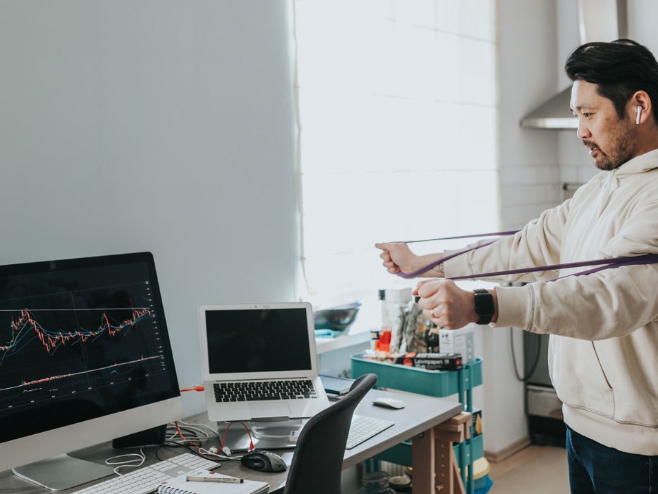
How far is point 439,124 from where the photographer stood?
146 inches

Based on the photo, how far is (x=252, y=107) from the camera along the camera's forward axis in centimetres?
280

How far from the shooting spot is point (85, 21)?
2289mm

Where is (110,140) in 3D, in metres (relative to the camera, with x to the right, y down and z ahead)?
(-0.63, -0.31, 2.37)

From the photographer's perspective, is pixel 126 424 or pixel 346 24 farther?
pixel 346 24

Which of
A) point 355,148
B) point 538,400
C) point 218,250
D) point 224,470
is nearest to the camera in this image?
point 224,470

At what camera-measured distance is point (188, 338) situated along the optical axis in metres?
2.61

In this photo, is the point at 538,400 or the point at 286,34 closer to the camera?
the point at 286,34

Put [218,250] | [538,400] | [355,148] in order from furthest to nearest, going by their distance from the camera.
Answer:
1. [538,400]
2. [355,148]
3. [218,250]

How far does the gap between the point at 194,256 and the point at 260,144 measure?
0.48 metres

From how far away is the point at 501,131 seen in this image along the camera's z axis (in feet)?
13.7

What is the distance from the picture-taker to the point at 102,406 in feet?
6.74

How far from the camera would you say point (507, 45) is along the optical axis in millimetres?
4243

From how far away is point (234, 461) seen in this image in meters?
2.08

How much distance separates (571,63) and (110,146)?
4.21 ft

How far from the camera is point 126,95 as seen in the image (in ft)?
7.90

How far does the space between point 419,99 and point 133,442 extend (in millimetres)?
2031

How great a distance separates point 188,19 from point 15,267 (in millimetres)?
1037

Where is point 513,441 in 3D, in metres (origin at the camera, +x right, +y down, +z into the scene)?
(0.96, 1.02, 4.28)

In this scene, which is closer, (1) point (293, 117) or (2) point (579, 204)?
(2) point (579, 204)

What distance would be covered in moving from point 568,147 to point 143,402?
3305 millimetres

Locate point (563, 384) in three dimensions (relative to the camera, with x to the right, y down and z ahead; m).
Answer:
(0.57, 0.33, 1.99)

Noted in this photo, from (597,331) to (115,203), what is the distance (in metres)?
1.41
